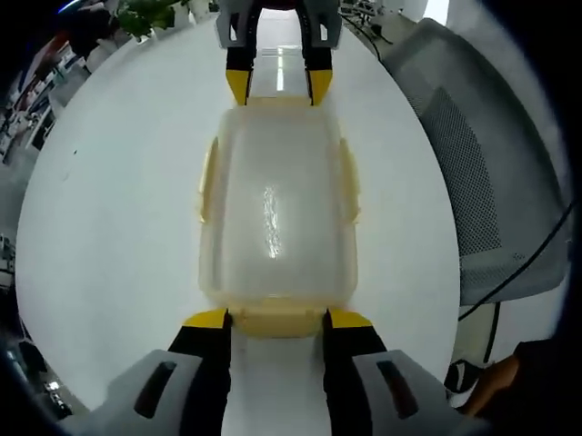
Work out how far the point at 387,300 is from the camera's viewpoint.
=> ~136mm
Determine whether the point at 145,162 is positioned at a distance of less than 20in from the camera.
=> yes
